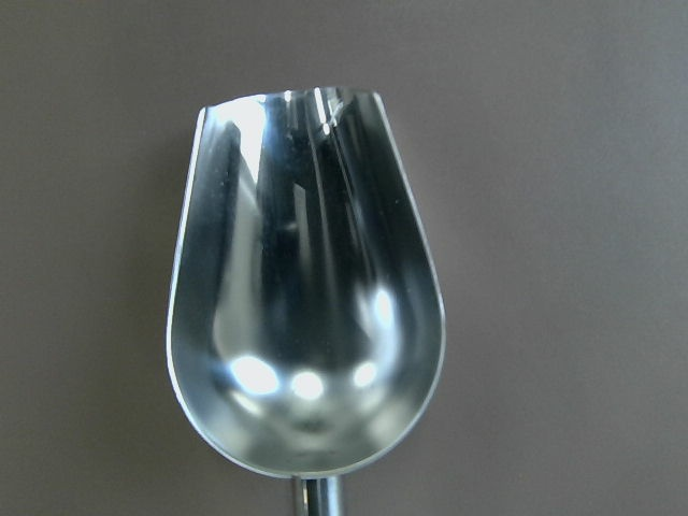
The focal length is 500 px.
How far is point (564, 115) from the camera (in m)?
0.207
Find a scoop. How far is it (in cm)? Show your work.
Location: (306, 314)
Endpoints: (170, 301), (441, 301)
Size in the image = 441 - 170 = 271 px
Physical size ~ 10.8 cm
Distance = focal length * physical size / size in the image = 500 * 10.8 / 271 = 19.9 cm
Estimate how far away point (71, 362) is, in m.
0.226
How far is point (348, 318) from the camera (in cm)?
19.3
